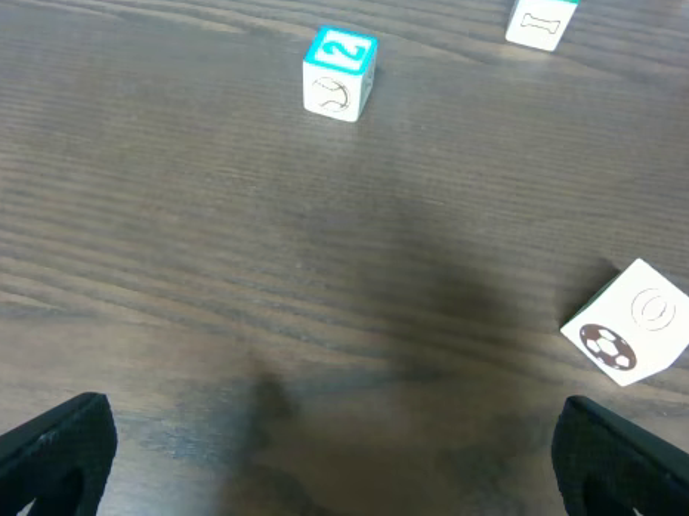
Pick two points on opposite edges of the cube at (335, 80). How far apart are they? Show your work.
Real span ≈ 4.0 cm
Edge pixels: (328, 115), (347, 32)
Apparent span = √((347 - 328)² + (115 - 32)²) = 85 px
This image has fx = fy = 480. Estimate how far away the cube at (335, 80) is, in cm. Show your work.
Depth = focal length · real span / apparent span = 480 · 4.0 / 85 = 22.6 cm
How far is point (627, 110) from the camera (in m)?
0.256
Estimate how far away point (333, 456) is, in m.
0.170
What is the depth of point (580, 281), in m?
0.205
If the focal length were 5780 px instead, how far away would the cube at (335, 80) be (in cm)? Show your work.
Depth = focal length · real span / apparent span = 5780 · 4.0 / 85 = 272.0 cm
